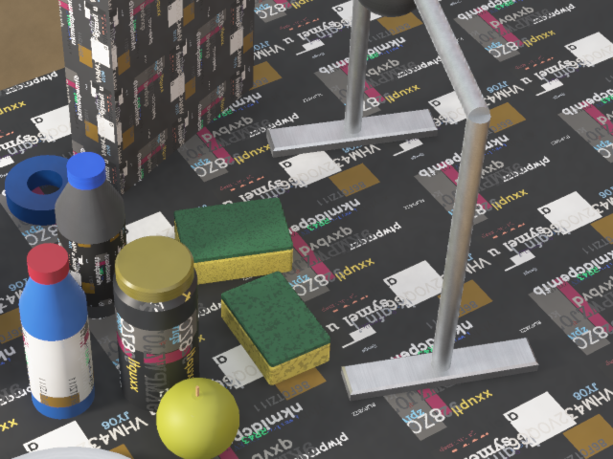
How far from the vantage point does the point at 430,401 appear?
50.49 inches

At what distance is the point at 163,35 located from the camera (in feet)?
4.487

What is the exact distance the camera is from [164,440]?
121.0 centimetres

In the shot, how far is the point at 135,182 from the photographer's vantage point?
1443 mm

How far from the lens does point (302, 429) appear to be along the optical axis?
125.8cm

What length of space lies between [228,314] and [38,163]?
249 mm

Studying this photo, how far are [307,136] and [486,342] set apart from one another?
0.282 m

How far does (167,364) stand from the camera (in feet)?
3.991

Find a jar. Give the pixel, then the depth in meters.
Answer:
(155,318), 1.176 meters

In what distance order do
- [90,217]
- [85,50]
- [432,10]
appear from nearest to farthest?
[432,10] → [90,217] → [85,50]

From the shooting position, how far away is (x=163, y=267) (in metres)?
1.174

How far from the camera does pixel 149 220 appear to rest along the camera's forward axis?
141.4 centimetres

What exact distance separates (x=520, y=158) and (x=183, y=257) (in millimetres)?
434

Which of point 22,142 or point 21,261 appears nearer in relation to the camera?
point 21,261

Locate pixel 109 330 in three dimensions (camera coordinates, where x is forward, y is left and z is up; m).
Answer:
(1.322, 0.165, -0.085)

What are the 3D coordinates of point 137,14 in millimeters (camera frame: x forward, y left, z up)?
(1319, 141, 180)

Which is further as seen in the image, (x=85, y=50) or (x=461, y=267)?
(x=85, y=50)

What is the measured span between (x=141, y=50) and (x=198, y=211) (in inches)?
5.83
